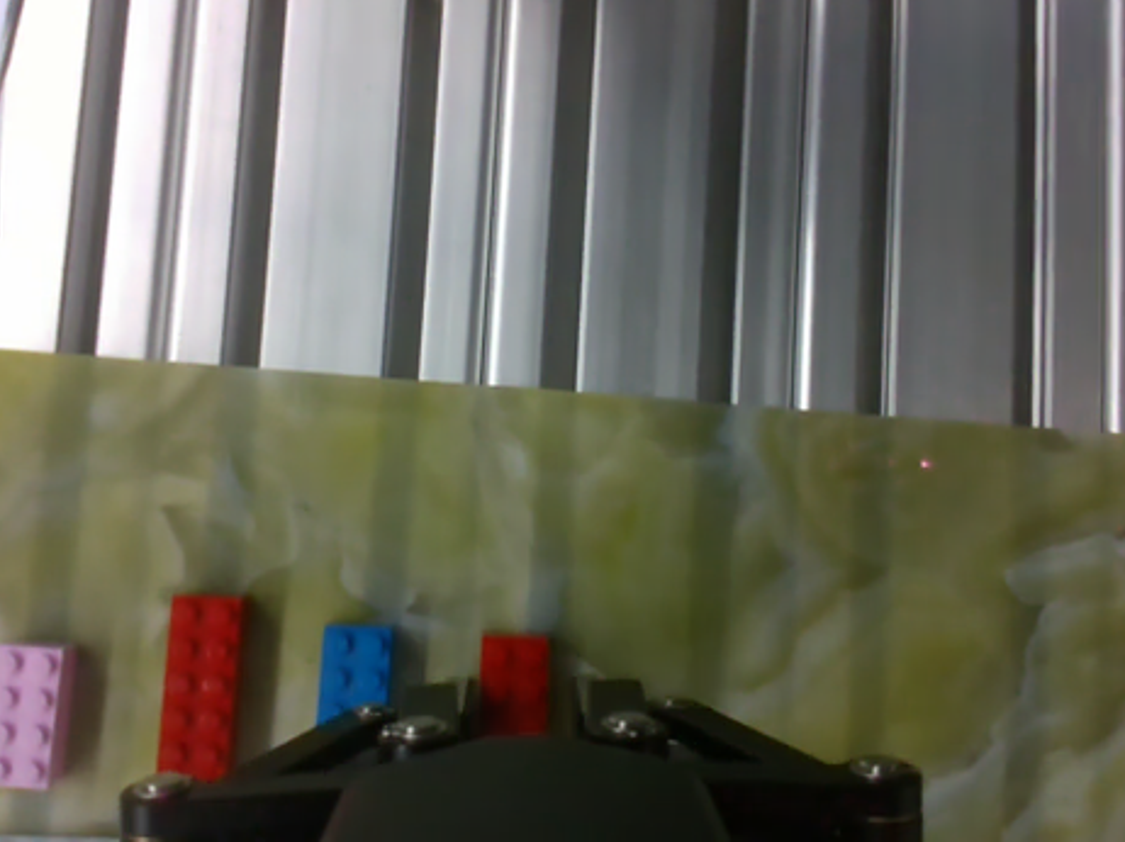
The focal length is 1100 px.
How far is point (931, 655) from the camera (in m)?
0.267
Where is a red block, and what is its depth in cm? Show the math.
Location: (205, 614)
Edge pixels: (164, 683), (237, 690)
Span in the image = sqrt((237 - 164)^2 + (690 - 683)^2) = 73 px
Real span: about 1.6 cm
Distance = focal length * real span / span in the image = 1100 * 1.6 / 73 = 24.1 cm
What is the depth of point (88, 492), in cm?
26.3
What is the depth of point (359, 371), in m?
0.270
